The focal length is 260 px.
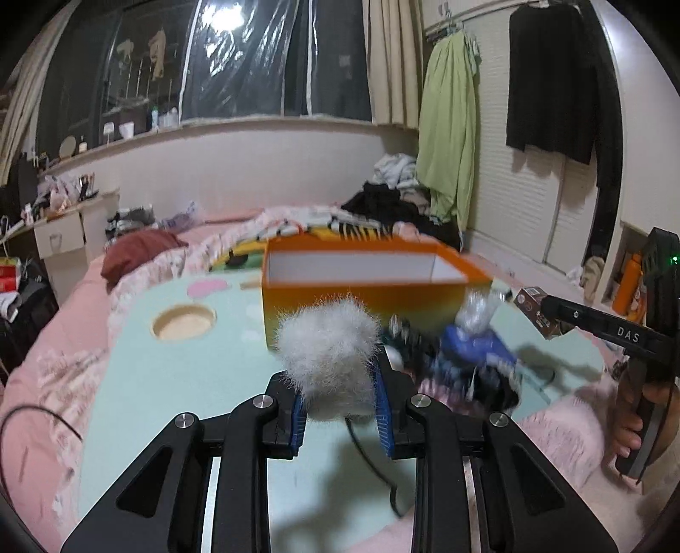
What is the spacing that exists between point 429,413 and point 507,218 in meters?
1.194

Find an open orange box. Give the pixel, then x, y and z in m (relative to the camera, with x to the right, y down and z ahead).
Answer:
(374, 294), at (0.030, 0.008, 0.215)

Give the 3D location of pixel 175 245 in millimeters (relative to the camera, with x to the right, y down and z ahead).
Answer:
(-630, -151, 869)

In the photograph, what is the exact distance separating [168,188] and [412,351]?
1461mm

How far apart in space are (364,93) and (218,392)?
1.599 metres

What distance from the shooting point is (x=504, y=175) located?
914 millimetres

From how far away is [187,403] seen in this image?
15.9cm

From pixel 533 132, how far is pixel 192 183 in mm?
1592

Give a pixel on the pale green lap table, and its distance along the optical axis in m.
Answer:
[179, 383], 0.174 m

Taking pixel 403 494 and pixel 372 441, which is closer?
pixel 403 494

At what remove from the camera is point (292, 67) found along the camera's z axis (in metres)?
1.065

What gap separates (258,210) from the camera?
4.416 ft

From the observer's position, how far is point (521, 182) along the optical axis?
839 mm

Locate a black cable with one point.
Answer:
[368, 461]

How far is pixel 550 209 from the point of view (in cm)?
74.4

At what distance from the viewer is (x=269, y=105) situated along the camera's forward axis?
1.142 meters

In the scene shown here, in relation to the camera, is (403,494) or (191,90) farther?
(191,90)

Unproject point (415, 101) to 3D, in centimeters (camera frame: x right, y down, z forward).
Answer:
(42.3, -99.7, 113.8)

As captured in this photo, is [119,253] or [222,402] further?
[119,253]

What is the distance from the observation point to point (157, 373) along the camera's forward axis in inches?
6.96

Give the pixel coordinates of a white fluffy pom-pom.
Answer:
(330,355)
